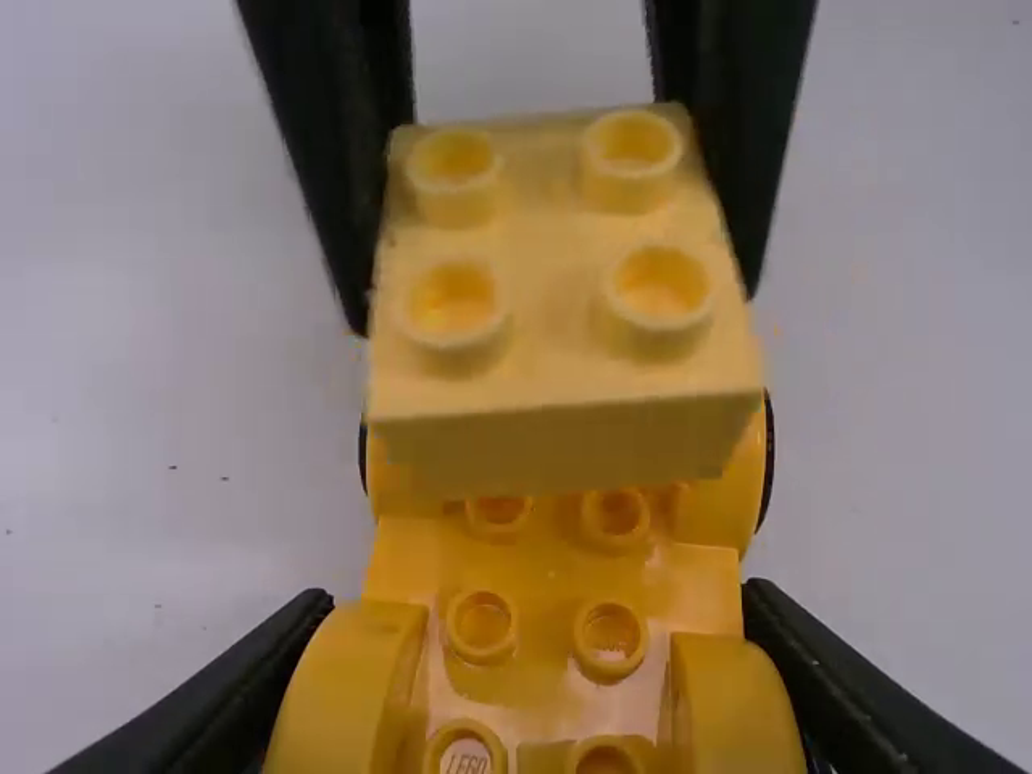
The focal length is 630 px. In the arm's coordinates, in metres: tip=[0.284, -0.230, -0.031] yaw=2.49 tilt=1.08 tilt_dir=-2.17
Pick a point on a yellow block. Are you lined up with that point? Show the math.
Yellow block: pixel (565, 342)
Spot straight below the gripper: (533, 621)
Gap right in the image ~ 0.007 m
Gap up in the image ~ 0.007 m
Image right, in the arm's axes = (cos(yaw), sin(yaw)) = (cos(2.49), sin(2.49)) = (-0.795, 0.606)
Image up, in the arm's axes = (-sin(yaw), cos(yaw)) = (-0.606, -0.795)
Move = gap right * image right + gap up * image up = 0.007 * (-0.795, 0.606) + 0.007 * (-0.606, -0.795) = (-0.010, -0.001) m
Target = tip + move = (0.284, -0.230) + (-0.010, -0.001) = (0.274, -0.231) m
Length of the move = sqrt((-0.010)**2 + (-0.001)**2) = 0.010 m
Lined up (within 0.02 m)? 0.010 < 0.02, so yes
